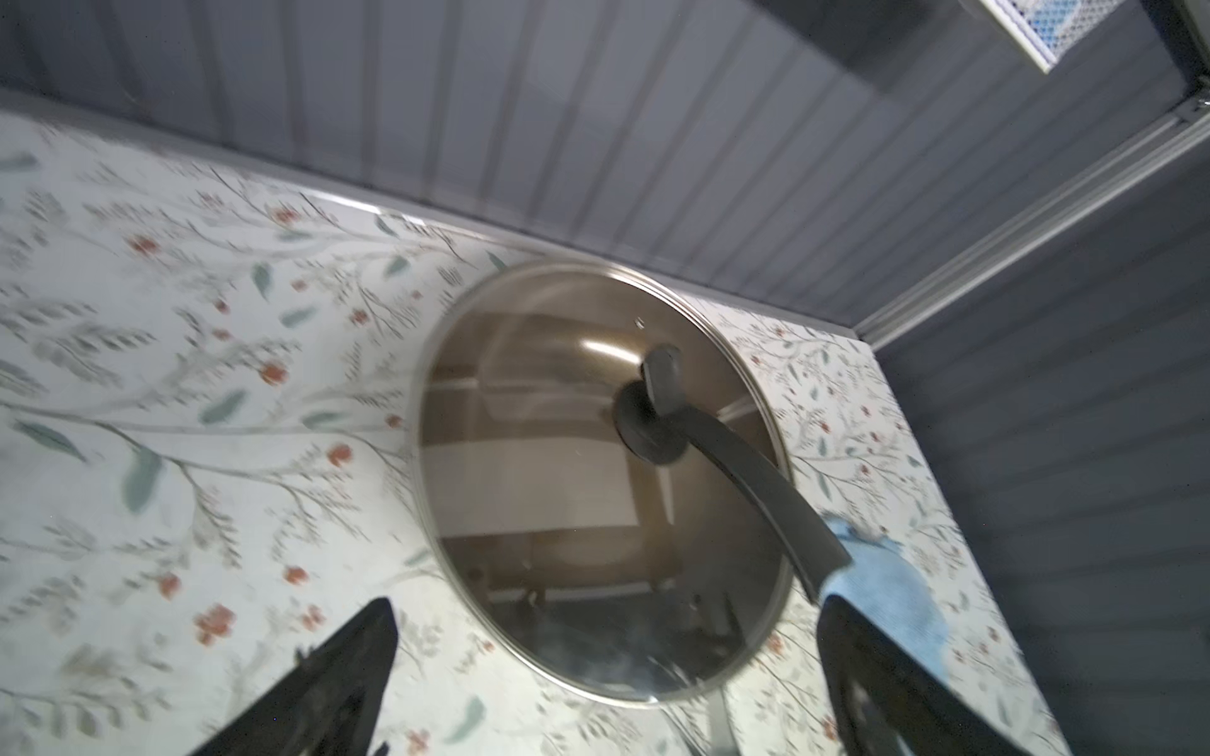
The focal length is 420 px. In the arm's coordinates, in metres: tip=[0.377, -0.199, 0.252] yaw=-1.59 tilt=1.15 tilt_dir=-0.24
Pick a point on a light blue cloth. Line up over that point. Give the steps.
Light blue cloth: pixel (880, 584)
Spot straight below the gripper: (439, 671)
Error right in the picture ~ 0.388 m
Error up in the picture ~ 0.072 m
Picture right, in the arm's axes = (cos(yaw), sin(yaw)) = (cos(-1.59), sin(-1.59)) = (-0.019, -1.000)
Picture up, in the arm's axes = (-sin(yaw), cos(yaw)) = (1.000, -0.019)
Move = error right * picture right + error up * picture up = 0.388 * (-0.019, -1.000) + 0.072 * (1.000, -0.019) = (0.065, -0.389) m
Target = tip + move = (0.377, -0.199) + (0.065, -0.389) = (0.442, -0.588) m
Distance to move = sqrt(0.065**2 + (-0.389)**2) = 0.394 m
Already lined up (within 0.02 m)? 0.394 >= 0.02, so no
